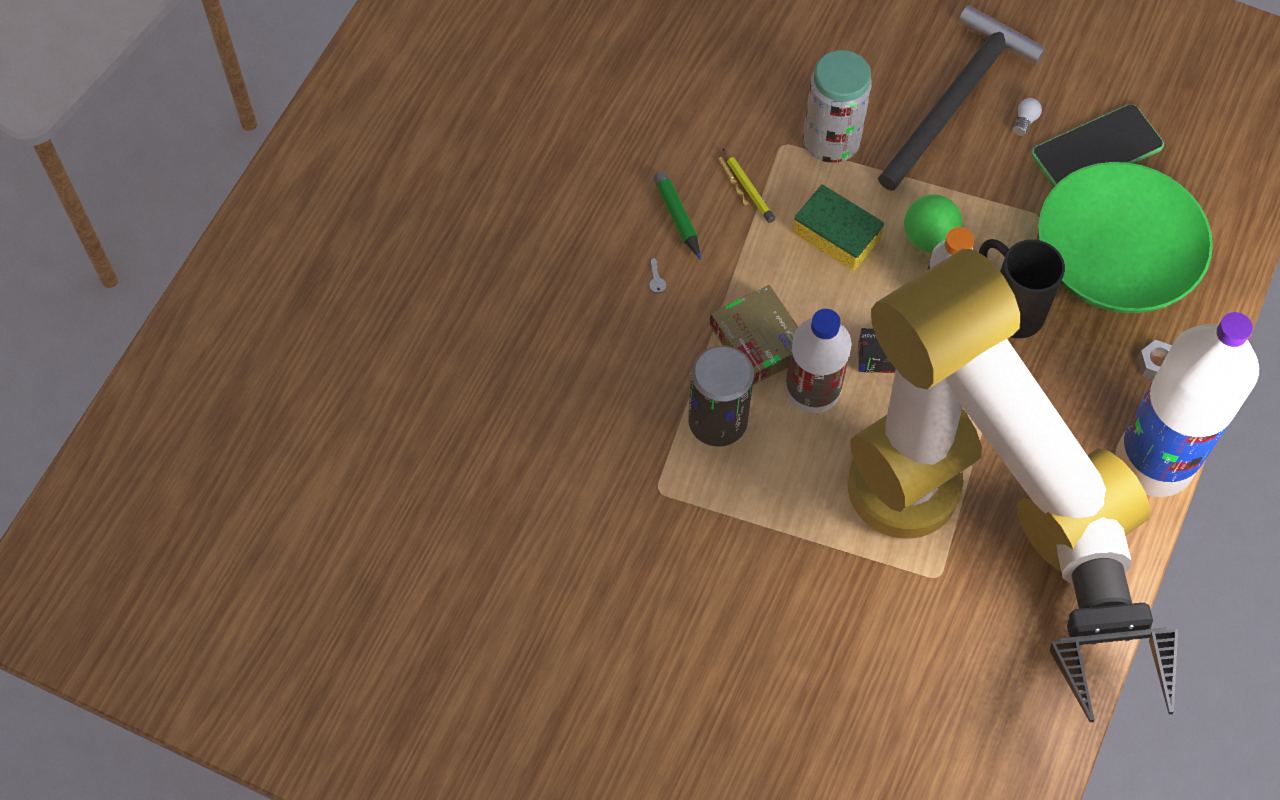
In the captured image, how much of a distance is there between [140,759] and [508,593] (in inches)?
42.72

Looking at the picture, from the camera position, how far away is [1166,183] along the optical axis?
219.1 cm

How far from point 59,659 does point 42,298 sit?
1353mm

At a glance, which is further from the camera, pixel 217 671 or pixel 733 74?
pixel 733 74

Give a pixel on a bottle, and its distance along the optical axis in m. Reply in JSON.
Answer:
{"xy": [818, 362], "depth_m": 2.009}

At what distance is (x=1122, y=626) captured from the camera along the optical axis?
1.901 metres

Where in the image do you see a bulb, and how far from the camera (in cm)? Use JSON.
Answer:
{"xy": [1026, 115], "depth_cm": 226.2}

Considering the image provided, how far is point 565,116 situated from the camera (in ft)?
7.496

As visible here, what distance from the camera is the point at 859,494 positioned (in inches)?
79.90

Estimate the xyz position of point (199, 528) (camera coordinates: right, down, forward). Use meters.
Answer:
(-0.475, 0.139, 2.047)

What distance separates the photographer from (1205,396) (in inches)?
73.19

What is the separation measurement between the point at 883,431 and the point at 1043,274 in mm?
326

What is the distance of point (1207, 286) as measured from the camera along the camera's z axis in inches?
86.07

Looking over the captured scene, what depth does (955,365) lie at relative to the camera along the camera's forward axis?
67.75 inches

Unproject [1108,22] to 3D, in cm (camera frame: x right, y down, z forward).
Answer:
(58.1, -46.8, 235.1)

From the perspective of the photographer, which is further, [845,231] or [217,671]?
[845,231]

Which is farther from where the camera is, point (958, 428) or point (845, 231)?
point (845, 231)

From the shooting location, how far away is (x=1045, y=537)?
78.16 inches

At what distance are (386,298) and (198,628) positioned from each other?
43.4 cm
